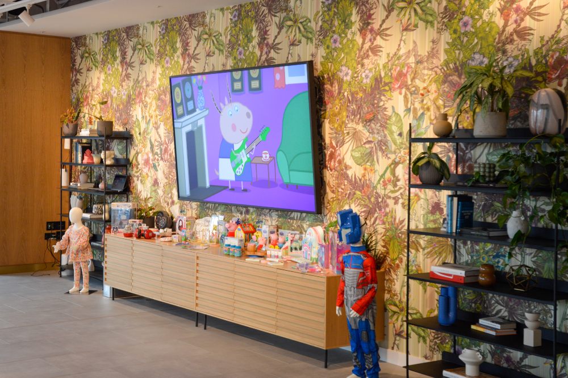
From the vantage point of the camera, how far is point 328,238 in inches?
211

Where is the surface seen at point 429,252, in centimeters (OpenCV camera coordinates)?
(99, 44, 464)

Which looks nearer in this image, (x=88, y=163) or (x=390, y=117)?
(x=390, y=117)

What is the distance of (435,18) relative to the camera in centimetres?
454

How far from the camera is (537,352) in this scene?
366 centimetres

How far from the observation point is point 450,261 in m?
4.50

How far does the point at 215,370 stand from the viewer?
470 cm

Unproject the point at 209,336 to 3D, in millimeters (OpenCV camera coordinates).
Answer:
(-623, 1233, 5660)

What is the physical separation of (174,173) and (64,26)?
240cm

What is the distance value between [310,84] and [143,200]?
302 centimetres

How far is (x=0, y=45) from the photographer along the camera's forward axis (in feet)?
27.0

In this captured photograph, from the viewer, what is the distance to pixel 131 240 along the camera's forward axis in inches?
266

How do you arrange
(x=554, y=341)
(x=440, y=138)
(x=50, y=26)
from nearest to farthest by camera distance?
(x=554, y=341) < (x=440, y=138) < (x=50, y=26)

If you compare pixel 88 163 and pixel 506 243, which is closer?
pixel 506 243

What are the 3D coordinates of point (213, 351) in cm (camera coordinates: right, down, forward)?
(-54, 125, 521)

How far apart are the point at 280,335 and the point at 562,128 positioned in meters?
2.55

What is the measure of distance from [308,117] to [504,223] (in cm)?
193

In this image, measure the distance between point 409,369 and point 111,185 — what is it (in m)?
4.81

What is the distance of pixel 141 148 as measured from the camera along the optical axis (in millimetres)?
7527

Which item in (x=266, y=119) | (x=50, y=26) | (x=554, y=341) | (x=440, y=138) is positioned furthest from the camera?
(x=50, y=26)

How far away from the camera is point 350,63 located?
5.16 metres

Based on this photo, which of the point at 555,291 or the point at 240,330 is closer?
the point at 555,291

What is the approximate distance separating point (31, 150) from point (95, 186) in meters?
1.05
